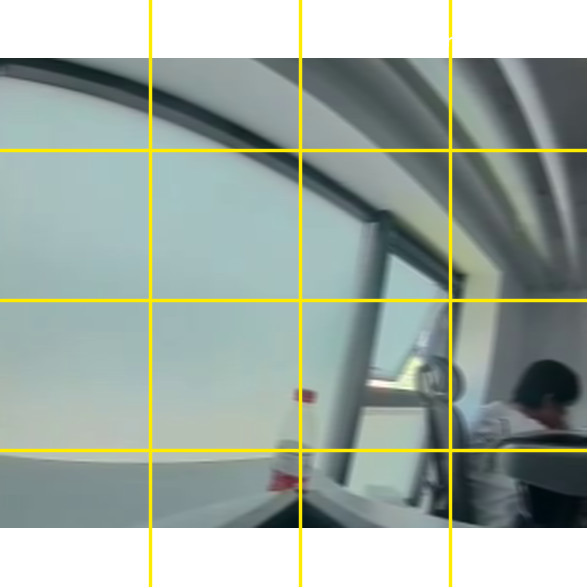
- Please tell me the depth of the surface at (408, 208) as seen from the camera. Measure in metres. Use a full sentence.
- The surface at (408, 208) lies at roughly 1.246 meters from the camera.
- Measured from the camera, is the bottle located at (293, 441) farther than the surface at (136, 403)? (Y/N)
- N
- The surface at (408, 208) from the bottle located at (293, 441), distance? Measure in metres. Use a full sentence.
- The surface at (408, 208) and the bottle located at (293, 441) sit about 1.187 meters from each other.
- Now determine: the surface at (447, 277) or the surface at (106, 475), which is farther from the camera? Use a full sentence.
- Of the surface at (447, 277) and the surface at (106, 475), the one with the larger depth is the surface at (447, 277).
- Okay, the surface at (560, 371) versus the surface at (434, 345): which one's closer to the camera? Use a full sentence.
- Depth-wise, of the surface at (560, 371) and the surface at (434, 345), the nearer is the surface at (560, 371).
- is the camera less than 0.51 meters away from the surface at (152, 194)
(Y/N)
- N
